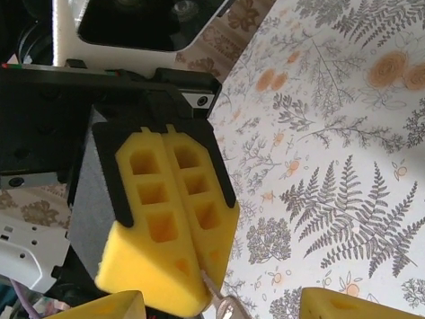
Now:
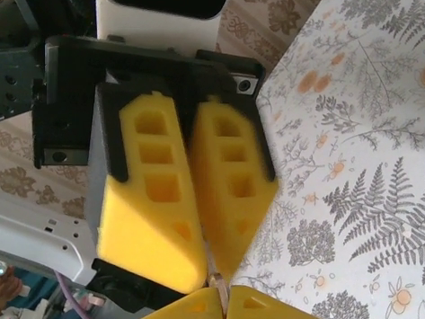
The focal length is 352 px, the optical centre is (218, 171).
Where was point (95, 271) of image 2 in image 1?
[55, 279]
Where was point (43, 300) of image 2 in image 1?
[7, 307]
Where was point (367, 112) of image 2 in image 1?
[320, 111]
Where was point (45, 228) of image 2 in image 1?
[0, 236]
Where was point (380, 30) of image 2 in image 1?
[332, 29]
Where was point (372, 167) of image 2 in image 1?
[324, 165]
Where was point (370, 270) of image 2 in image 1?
[323, 265]
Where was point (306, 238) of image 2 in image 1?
[265, 236]
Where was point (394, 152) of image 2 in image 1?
[345, 150]
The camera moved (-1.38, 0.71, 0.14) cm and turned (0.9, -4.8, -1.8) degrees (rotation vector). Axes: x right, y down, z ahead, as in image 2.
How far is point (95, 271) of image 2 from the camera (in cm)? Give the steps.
In image 1: (55, 279)
Lens distortion: small
With the camera's turn undone = (55, 279) rotated by (-0.9, 4.8, 1.8) degrees = (86, 277)
Shift in x = 86 - 95 = -9 px, too small to triangulate
Depth by eye ~ 40.0 cm
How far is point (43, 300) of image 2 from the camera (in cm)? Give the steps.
In image 1: (7, 307)
Lens distortion: small
With the camera's turn undone = (7, 307) rotated by (-0.9, 4.8, 1.8) degrees = (40, 301)
Shift in x = 40 - 43 = -3 px, too small to triangulate
Depth by eye ~ 128.2 cm
